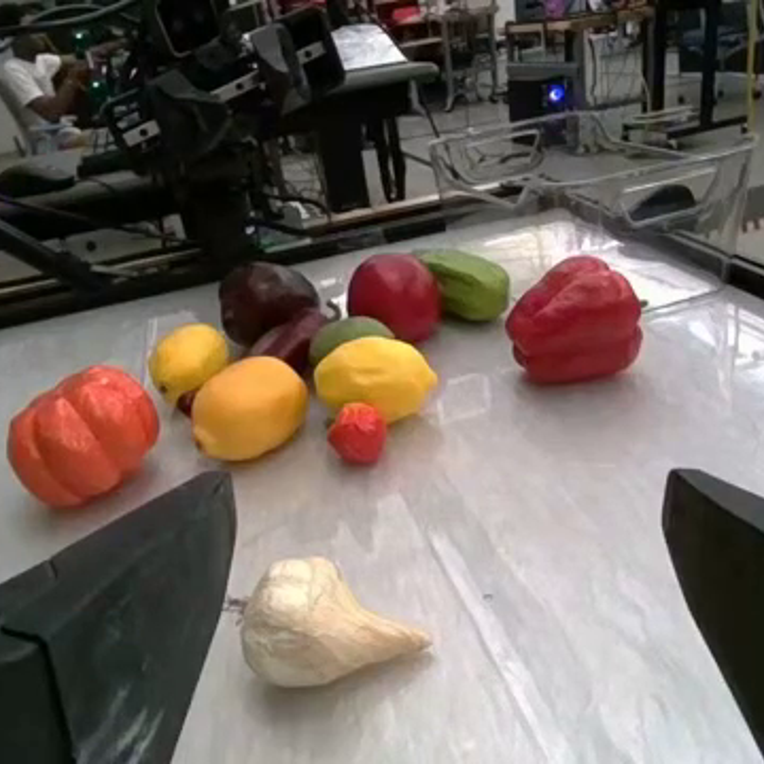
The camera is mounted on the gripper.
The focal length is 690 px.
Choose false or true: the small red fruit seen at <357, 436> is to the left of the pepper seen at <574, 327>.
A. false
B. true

B. true

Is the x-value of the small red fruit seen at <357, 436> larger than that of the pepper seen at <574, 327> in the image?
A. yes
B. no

B. no

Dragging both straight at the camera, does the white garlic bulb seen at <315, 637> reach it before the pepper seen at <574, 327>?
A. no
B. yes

B. yes

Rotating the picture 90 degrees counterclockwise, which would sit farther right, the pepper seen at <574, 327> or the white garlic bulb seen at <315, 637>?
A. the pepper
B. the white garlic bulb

B. the white garlic bulb

